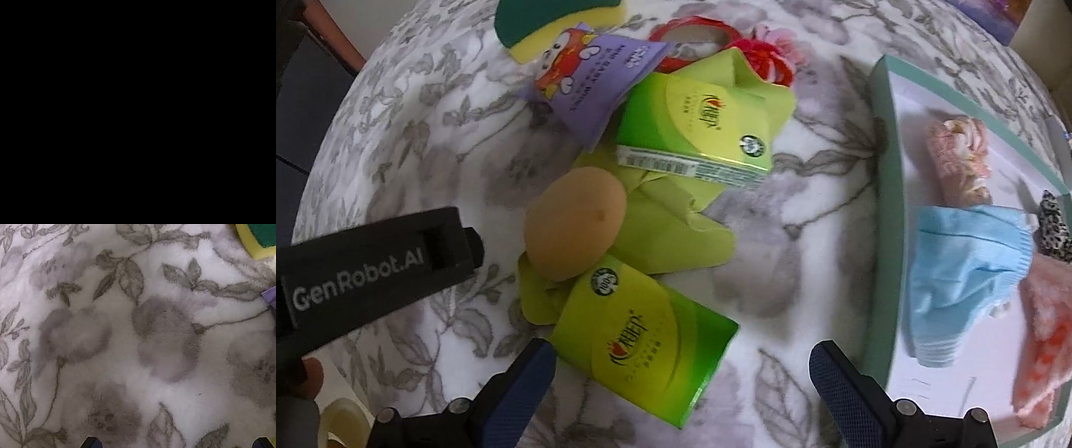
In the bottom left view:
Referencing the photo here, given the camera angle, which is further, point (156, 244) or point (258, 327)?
point (156, 244)

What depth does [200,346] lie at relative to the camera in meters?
0.144

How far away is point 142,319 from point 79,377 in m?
0.062

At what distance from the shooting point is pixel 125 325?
16.0cm

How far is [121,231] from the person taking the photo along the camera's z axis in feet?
0.640

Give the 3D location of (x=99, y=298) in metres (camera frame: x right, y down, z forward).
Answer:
(-0.032, -0.031, 0.173)

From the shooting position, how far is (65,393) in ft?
0.505

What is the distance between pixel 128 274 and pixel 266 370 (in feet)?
0.421

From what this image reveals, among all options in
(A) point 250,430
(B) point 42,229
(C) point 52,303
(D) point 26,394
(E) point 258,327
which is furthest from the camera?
(B) point 42,229

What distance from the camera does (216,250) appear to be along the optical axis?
0.550 ft

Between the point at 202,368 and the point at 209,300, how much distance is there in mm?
52

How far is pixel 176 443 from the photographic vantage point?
0.417 feet

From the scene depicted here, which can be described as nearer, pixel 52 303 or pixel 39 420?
pixel 39 420

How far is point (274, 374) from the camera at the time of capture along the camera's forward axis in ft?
0.418

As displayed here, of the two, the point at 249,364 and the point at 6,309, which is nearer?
the point at 249,364

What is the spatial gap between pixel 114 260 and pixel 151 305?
0.191ft

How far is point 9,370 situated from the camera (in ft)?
0.572

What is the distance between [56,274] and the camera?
19.5 cm

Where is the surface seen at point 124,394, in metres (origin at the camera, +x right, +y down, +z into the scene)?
(-0.010, 0.039, 0.145)

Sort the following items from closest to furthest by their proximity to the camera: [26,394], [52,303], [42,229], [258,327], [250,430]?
[250,430]
[258,327]
[26,394]
[52,303]
[42,229]

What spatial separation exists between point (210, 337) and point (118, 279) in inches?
3.43

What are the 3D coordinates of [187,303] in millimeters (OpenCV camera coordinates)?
(35, -24, 156)

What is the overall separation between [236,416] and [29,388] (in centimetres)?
16.2
